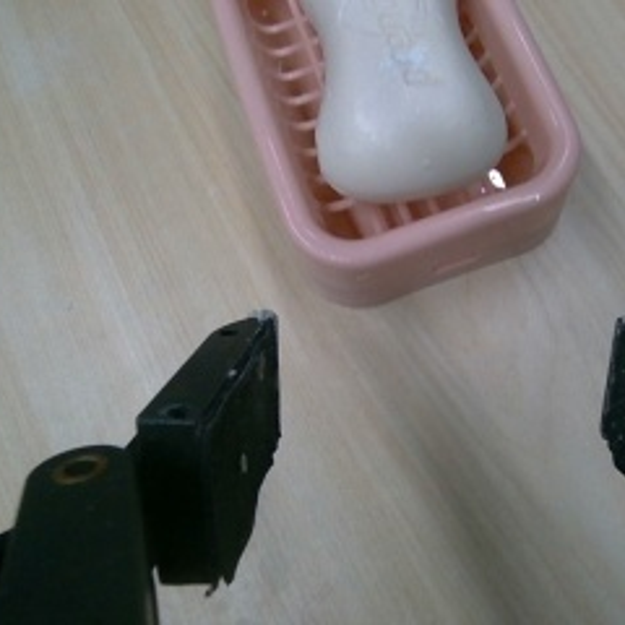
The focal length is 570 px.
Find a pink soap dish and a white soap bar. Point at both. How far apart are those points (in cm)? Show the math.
Pink soap dish: pixel (381, 251), depth ≈ 14.7 cm
White soap bar: pixel (412, 123), depth ≈ 14.1 cm
Gap across the image ≈ 3.2 cm
Depth gap = 14.7 - 14.1 = 0.6 cm
Straight-line distance = sqrt(gap across the image^2 + depth gap^2) = sqrt(3.2^2 + 0.6^2) = 3.3 cm
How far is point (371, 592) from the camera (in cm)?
15.7
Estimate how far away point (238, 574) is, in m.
0.160
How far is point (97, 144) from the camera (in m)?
0.197
